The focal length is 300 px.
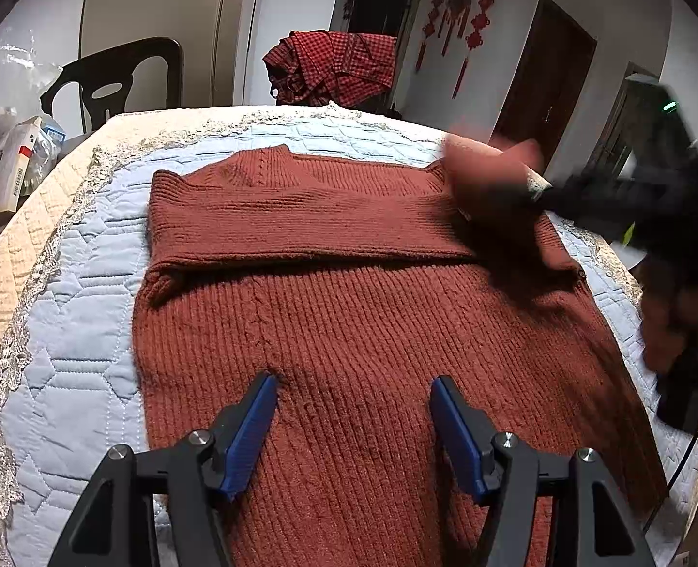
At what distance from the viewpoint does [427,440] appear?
0.102 metres

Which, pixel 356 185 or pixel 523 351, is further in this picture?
pixel 356 185

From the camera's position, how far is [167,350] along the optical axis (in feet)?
0.360

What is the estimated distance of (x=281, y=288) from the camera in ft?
0.474

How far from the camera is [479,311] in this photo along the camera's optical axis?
162 mm

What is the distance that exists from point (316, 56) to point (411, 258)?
0.961 m

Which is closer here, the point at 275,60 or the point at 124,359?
the point at 124,359

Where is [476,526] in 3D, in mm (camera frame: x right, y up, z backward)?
(49, -92, -78)

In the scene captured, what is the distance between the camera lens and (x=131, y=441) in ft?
0.274

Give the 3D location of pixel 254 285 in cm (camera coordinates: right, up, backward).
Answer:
(-4.7, -0.1, -14.2)

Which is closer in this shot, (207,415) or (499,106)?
(207,415)

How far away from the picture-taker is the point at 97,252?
14.4cm

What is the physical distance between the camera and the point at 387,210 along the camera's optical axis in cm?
20.7

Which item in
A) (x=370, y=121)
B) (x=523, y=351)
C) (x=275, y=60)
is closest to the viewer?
(x=523, y=351)

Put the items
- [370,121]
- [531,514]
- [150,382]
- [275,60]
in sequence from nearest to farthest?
[531,514] → [150,382] → [370,121] → [275,60]

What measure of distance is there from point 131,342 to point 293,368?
83mm

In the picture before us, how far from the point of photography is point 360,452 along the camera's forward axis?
97 millimetres

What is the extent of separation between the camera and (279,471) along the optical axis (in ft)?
0.283

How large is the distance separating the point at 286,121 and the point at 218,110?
138mm

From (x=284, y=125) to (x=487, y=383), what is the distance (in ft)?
1.234

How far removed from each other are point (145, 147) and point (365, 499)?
0.384m

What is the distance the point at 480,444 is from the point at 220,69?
1.088 metres

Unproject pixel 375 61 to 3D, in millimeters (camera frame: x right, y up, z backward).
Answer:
(87, 762, -809)
